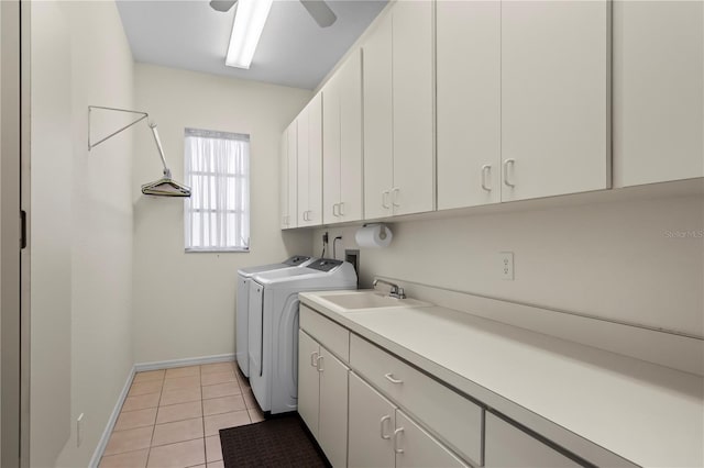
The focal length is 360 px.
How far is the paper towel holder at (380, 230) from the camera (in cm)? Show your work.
Endpoints: (367, 223), (391, 234)
Actual span ≈ 17.3 cm
Span in the image = √((391 − 367)² + (234 − 223)²) = 26 px
Depth = focal length × actual span / span in the image = 360 × 17.3 / 26 = 239.5 cm
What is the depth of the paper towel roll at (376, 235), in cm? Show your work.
Endpoints: (354, 235), (393, 235)
Actual span ≈ 24.9 cm
Span in the image = 393 − 354 = 39 px
Depth = focal length × actual span / span in the image = 360 × 24.9 / 39 = 229.8 cm
